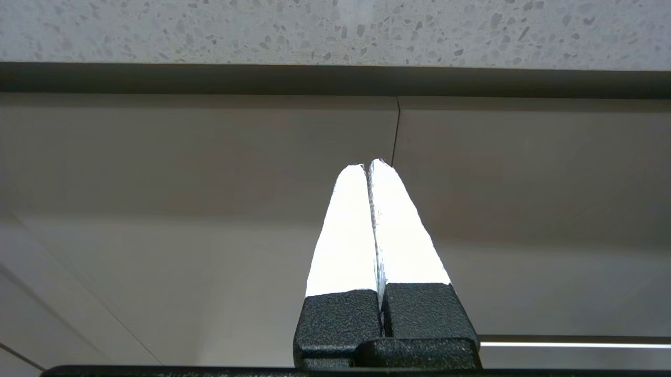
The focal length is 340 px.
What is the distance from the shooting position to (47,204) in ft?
0.94

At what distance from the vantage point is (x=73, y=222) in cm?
30.3

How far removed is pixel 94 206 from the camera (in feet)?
0.95

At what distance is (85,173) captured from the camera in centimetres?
26.4

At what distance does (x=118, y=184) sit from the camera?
27.2cm
